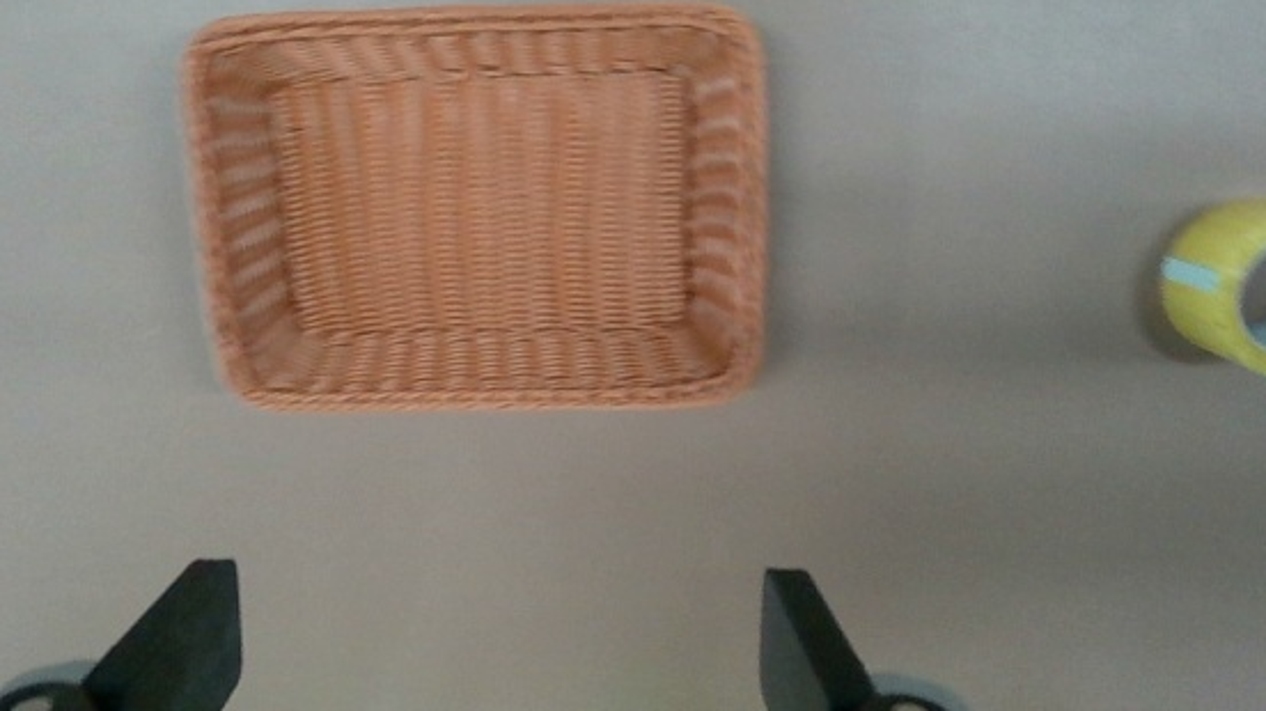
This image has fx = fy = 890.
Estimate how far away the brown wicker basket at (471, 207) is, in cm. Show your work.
True size ≈ 34.5 cm
Edge pixels: (198, 212), (764, 203)
Size in the image = √((764 - 198)² + (212 - 203)²) = 566 px
Depth = focal length · true size / size in the image = 890 · 34.5 / 566 = 54.2 cm
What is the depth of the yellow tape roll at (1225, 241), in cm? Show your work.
True size ≈ 9.9 cm
Edge pixels: (1222, 205), (1222, 354)
Size in the image = 354 - 205 = 149 px
Depth = focal length · true size / size in the image = 890 · 9.9 / 149 = 59.1 cm
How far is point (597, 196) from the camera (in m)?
0.591
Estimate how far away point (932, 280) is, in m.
0.605
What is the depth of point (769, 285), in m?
0.608
